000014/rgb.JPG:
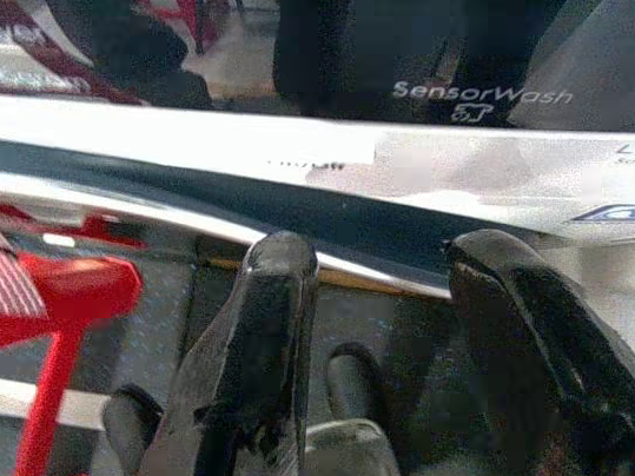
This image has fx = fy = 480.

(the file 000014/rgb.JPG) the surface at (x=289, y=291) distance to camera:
2.9 inches.
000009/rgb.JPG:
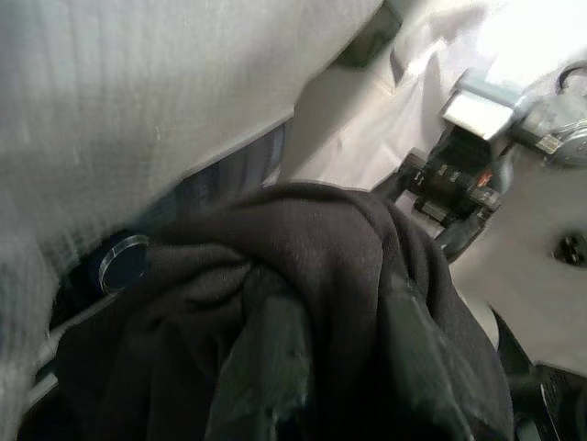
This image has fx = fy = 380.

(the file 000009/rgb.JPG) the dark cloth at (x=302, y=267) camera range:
3.0 inches.
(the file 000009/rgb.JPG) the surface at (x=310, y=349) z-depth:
2.5 inches.
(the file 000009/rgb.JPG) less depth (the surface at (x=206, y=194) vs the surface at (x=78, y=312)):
The surface at (x=78, y=312).
